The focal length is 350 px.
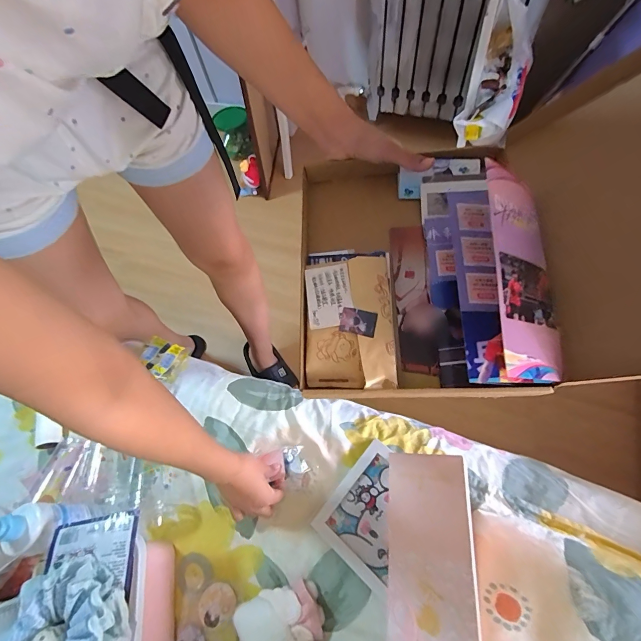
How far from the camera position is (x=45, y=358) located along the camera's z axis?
25.4cm

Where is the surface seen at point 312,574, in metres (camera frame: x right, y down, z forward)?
(-0.012, 0.402, 0.554)

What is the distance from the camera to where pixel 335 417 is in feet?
2.177

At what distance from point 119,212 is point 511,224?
4.580 ft

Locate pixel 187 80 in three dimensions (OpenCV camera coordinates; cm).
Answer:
(-19.9, -35.7, 52.2)

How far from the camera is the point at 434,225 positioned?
43.7 centimetres

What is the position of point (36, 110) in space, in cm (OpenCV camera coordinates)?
(-20.5, -15.2, 25.3)

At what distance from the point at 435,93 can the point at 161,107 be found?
1.338 m

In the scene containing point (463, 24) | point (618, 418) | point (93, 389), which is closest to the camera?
point (93, 389)

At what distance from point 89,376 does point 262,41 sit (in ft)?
1.301

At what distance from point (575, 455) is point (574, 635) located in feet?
1.797

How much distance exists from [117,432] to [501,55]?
4.325 ft

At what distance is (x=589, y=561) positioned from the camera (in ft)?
1.496

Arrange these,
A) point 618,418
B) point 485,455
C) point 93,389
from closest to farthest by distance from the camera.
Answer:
point 93,389 < point 485,455 < point 618,418

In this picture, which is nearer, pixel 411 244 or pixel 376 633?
pixel 411 244

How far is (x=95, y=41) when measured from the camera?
249mm

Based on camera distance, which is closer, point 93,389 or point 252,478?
point 93,389

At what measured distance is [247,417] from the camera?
667 mm

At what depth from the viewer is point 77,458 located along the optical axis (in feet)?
2.136

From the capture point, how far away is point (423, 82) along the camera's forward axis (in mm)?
1416

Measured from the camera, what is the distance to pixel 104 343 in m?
0.306

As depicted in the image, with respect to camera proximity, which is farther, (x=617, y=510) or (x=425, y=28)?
(x=425, y=28)

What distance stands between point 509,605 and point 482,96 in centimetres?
122.9
